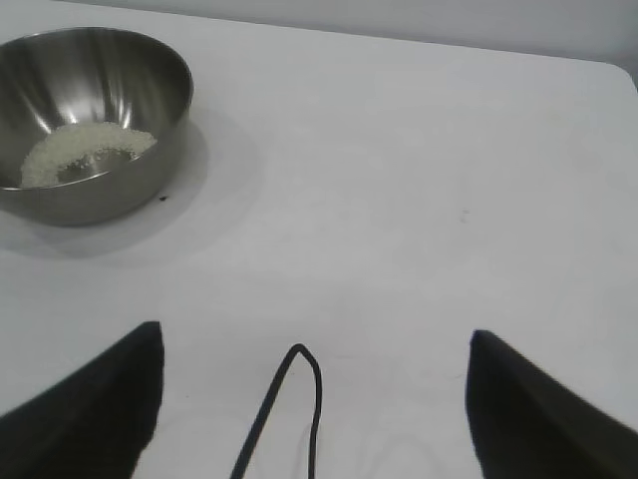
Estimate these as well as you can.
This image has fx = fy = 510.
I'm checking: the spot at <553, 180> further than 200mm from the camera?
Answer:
Yes.
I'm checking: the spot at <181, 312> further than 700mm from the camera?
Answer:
No.
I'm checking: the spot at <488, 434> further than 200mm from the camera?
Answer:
No.
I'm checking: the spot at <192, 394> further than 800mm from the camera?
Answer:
No.
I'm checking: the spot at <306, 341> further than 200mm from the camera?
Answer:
Yes.
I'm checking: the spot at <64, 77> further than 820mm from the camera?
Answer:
No.
